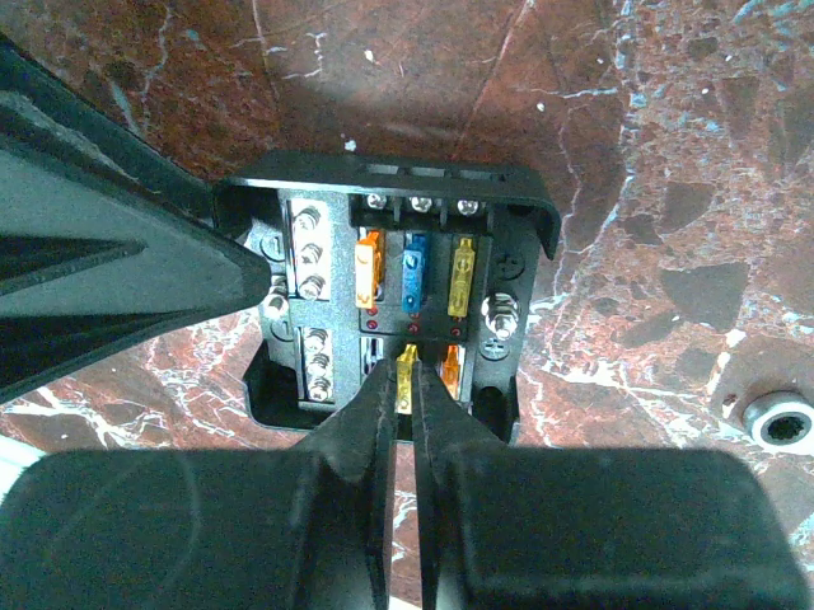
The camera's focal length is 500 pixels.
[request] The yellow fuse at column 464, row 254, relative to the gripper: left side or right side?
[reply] right
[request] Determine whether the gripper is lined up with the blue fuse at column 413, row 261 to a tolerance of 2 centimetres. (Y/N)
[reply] N
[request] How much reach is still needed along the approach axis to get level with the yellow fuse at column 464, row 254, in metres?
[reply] 0.011 metres
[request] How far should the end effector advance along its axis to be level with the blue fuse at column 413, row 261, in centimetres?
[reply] 1.0 centimetres
